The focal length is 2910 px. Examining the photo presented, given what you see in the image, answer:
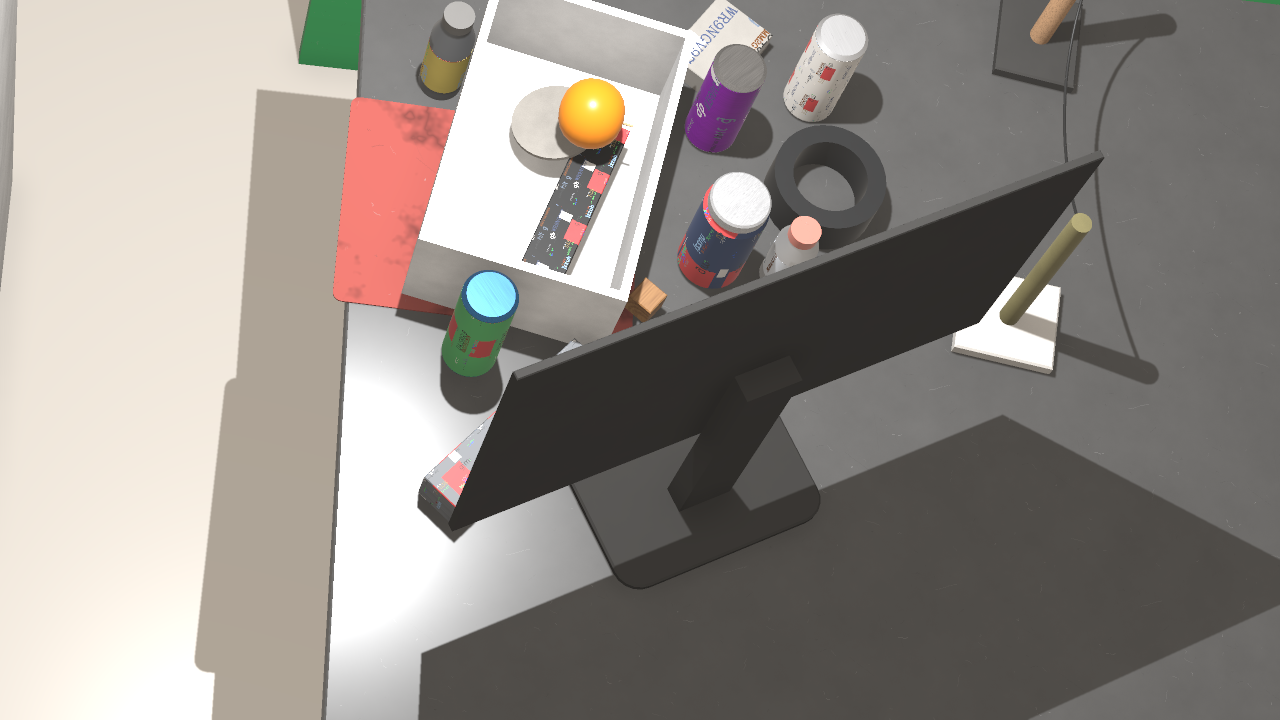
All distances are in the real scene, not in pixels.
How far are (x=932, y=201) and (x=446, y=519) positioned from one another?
2.018 feet

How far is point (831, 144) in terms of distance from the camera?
9.465 feet

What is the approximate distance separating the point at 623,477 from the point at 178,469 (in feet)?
2.920

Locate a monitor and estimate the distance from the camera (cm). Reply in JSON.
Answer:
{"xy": [743, 384], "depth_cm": 249.5}

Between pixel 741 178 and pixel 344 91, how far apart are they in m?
1.077

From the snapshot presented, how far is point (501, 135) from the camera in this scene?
285.7 cm

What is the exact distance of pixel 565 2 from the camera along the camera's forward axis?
2.799 metres

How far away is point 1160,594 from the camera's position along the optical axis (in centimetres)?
281.2

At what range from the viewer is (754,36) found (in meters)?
2.936

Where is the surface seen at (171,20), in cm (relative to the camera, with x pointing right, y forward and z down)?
(-59.2, 368.3, -42.9)

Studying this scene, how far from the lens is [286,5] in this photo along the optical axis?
3.726 meters

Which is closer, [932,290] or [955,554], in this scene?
[932,290]

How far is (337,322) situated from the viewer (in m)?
3.565

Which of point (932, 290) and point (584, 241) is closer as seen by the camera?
point (932, 290)

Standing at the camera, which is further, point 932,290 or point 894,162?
point 894,162

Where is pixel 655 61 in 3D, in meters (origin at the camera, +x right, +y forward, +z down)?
(0.015, 2.857, -0.293)

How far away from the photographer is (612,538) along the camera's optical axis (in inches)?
106.54

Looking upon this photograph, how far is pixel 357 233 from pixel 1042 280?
0.657m
